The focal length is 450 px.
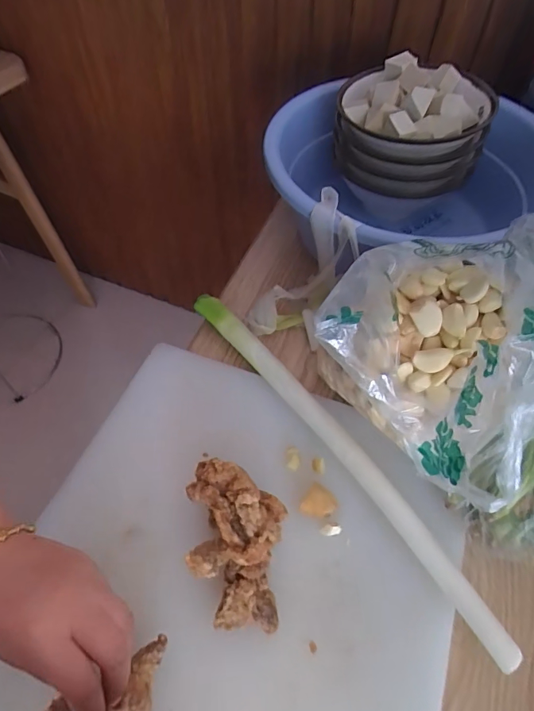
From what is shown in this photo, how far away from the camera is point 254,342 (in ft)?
1.60

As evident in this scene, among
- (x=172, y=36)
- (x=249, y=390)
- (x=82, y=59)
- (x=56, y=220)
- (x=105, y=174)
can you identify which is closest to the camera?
(x=249, y=390)

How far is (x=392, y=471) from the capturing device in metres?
0.41

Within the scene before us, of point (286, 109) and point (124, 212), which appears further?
point (124, 212)

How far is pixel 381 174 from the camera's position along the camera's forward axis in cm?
55.3

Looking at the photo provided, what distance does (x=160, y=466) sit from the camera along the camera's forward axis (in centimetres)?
42.5

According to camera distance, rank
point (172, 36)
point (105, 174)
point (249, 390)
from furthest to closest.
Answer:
point (105, 174), point (172, 36), point (249, 390)

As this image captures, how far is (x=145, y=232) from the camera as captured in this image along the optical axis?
1.41m

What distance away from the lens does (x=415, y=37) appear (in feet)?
2.42

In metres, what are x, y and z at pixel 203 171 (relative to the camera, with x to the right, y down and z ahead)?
(-0.167, -0.487, 1.193)

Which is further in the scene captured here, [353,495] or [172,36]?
[172,36]

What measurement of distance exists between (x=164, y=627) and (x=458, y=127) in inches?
22.56

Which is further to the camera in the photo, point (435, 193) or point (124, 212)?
point (124, 212)

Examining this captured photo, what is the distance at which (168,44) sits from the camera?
0.83 metres

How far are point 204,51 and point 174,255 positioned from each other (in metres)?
0.70

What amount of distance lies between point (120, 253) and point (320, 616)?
4.452 feet

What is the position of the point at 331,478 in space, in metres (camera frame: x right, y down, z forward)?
(0.059, 0.112, 0.410)

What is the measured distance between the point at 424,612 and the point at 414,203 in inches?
18.70

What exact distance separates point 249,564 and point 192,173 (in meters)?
1.08

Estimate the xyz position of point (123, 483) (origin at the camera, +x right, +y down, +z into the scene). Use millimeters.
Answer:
(-132, 118, 415)

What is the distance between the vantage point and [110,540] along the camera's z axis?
0.39 m

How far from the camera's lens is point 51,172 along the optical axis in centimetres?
122.8

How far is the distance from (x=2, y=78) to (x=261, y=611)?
42.95 inches
